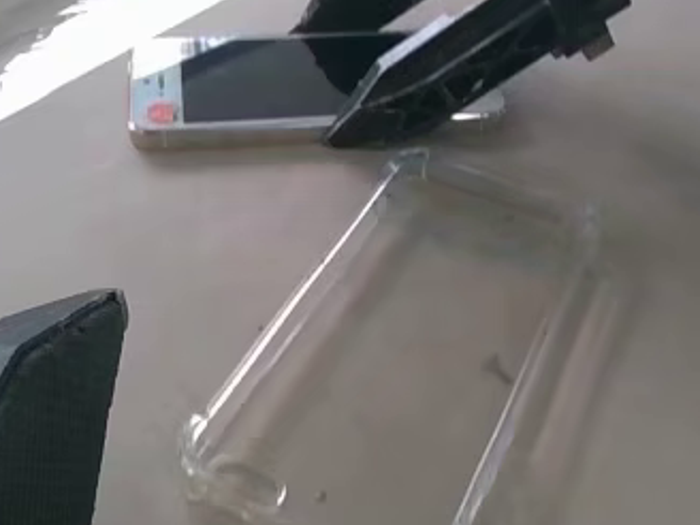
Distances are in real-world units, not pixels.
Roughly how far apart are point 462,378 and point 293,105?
0.365 ft

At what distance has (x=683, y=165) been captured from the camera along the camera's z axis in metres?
0.252

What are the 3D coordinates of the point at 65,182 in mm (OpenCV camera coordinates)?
(-80, -23, 237)

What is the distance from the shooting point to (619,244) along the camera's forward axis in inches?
8.88

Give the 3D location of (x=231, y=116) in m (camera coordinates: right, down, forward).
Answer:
(-0.036, -0.044, 0.256)

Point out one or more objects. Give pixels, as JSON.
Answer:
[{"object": "clear plastic phone case", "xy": [395, 374]}]

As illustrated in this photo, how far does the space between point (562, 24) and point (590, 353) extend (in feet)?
0.305

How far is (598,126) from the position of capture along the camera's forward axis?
10.45 inches

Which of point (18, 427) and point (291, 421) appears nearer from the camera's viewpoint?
point (18, 427)

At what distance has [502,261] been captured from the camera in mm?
221

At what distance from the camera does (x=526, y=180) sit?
0.806 ft

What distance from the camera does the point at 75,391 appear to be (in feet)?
0.275

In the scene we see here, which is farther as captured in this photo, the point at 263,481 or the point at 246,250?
the point at 246,250

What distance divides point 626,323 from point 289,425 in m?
0.086

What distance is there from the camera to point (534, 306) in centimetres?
20.9

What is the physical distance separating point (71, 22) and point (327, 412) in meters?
0.186

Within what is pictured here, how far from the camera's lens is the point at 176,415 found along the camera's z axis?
0.182 metres

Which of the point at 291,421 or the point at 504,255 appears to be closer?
the point at 291,421
